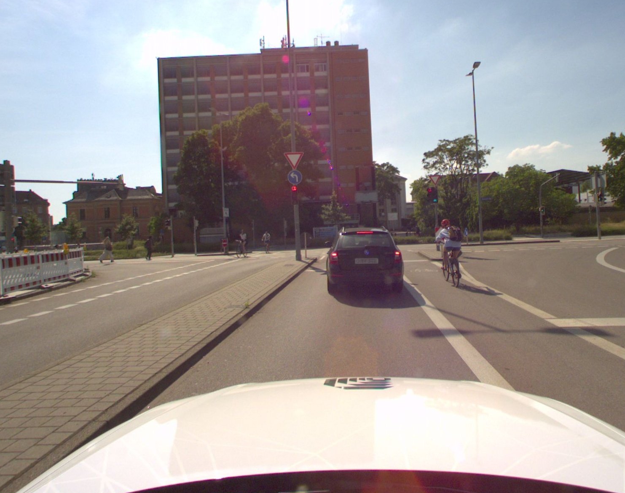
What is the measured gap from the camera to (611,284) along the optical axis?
8920mm

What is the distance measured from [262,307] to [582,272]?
9455mm

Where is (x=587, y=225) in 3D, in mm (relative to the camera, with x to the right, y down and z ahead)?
(32380, -2381, 44860)

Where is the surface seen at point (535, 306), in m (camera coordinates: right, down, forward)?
(4.03, 1.06, 7.05)

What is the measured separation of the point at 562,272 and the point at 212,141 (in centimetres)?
5095

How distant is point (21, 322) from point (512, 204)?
148 feet

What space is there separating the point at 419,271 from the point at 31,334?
9611 mm

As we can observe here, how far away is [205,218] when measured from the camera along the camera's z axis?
5893 cm

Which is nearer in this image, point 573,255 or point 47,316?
point 47,316

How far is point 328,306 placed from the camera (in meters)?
7.88

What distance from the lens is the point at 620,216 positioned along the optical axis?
5460cm

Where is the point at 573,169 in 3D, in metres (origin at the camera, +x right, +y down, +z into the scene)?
(47.34, -13.63, 68.77)

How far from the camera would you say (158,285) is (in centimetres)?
1271

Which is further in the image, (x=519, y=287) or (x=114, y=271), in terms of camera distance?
(x=114, y=271)

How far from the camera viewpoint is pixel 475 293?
28.2 feet

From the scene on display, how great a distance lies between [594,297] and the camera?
25.1 ft

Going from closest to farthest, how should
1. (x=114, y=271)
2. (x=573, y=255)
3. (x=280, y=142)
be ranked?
1. (x=573, y=255)
2. (x=114, y=271)
3. (x=280, y=142)

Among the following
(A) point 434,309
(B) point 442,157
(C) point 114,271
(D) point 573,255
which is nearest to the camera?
(A) point 434,309

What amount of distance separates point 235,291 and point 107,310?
248cm

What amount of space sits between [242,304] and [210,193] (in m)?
49.0

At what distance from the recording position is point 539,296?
7901 mm

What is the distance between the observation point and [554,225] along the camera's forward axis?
5046cm

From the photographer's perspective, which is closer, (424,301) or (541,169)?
(424,301)
